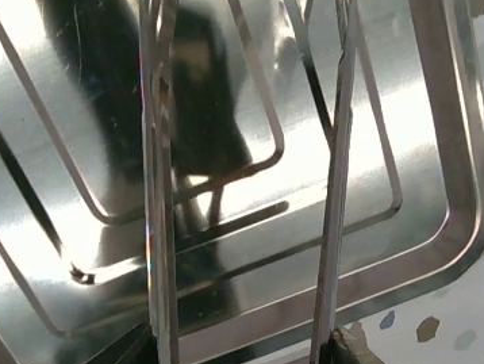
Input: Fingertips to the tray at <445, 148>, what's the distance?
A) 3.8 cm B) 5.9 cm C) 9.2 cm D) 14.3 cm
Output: D)
